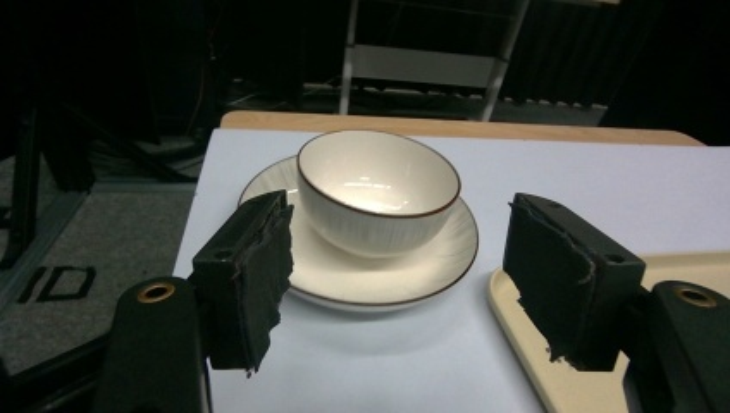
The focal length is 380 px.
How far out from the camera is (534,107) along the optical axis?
2436mm

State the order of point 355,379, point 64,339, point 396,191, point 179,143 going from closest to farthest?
point 355,379 < point 396,191 < point 64,339 < point 179,143

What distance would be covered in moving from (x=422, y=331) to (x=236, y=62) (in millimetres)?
1743

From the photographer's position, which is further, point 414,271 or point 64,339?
point 64,339

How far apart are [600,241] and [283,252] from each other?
0.071m

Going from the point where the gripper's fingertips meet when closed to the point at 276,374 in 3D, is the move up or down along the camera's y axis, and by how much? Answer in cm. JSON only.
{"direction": "down", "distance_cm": 8.6}

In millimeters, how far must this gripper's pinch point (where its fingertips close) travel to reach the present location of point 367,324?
146

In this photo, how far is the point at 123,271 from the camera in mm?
997

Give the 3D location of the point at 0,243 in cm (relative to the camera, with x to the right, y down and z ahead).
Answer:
(-98.2, 9.9, 100.1)

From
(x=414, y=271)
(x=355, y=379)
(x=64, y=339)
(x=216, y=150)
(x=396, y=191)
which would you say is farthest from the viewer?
(x=64, y=339)

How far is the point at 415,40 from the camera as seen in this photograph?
5.987ft

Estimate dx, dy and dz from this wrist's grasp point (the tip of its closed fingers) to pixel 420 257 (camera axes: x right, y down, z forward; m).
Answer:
(0.033, 0.031, 0.174)

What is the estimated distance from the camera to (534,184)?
1.356ft

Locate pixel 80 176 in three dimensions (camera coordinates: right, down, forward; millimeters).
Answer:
(-914, -98, 1188)

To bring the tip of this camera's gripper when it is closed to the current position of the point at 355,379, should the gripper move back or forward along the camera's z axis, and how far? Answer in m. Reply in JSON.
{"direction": "forward", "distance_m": 0.099}

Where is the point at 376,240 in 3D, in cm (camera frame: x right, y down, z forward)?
(0.7, 2.0, 22.9)

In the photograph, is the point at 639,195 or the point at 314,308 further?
the point at 639,195

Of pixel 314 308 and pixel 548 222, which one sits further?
pixel 314 308

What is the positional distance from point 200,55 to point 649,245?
4.701ft

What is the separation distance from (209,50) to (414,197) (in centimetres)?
136.3

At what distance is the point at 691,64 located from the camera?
1.206 meters

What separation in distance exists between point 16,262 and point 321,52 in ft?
4.774

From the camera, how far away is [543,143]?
1.661 ft

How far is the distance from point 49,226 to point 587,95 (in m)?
2.885

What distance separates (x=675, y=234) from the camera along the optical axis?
37.5cm

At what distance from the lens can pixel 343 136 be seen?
298 millimetres

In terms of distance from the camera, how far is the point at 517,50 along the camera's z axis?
2.159m
